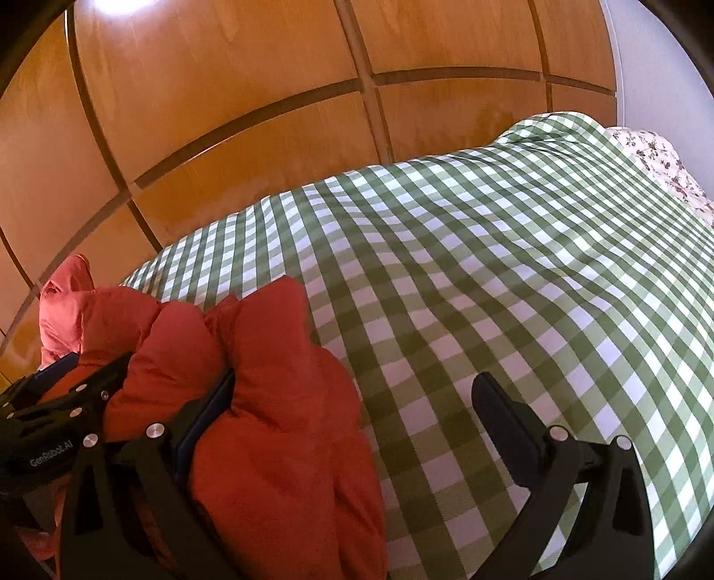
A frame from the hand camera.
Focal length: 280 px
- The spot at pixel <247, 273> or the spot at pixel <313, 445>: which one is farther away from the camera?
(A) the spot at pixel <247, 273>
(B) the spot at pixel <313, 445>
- (A)
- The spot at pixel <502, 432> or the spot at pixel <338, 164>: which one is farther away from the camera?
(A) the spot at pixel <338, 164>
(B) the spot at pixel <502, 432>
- (A)
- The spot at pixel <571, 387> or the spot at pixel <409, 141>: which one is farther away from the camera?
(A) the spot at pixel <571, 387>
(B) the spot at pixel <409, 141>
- (B)
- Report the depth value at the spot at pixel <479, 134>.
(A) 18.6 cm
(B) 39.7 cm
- (B)
